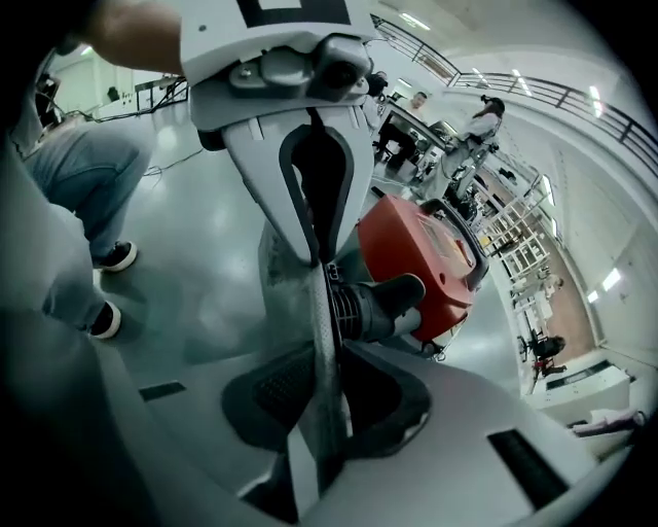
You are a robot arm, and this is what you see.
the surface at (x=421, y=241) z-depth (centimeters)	14.9
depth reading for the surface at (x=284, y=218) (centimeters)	8.7
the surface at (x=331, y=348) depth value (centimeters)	9.8
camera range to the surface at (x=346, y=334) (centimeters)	12.2
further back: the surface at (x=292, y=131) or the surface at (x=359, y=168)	surface at (x=359, y=168)
